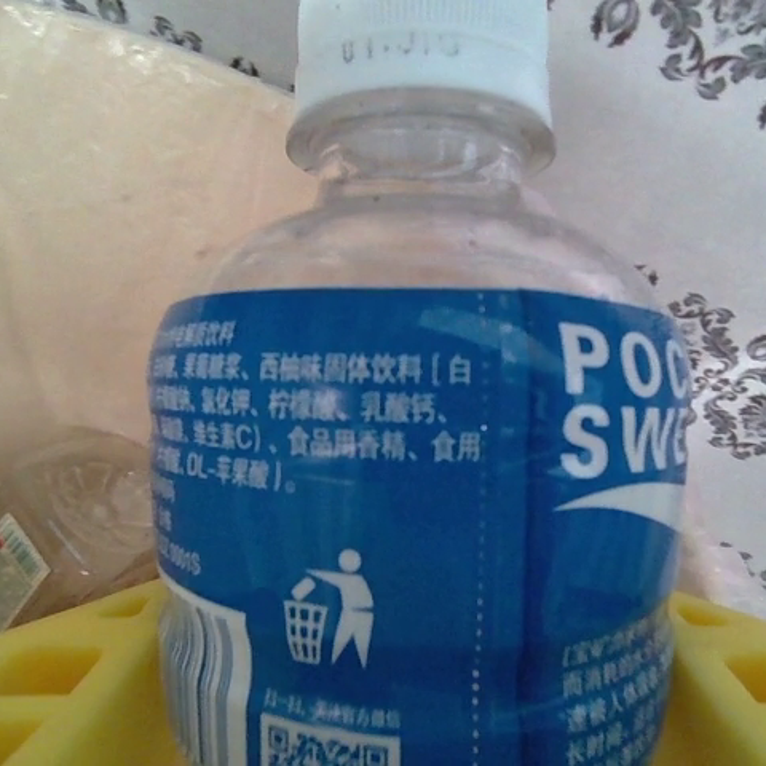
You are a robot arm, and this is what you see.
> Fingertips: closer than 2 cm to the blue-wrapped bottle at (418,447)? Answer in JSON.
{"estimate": false}
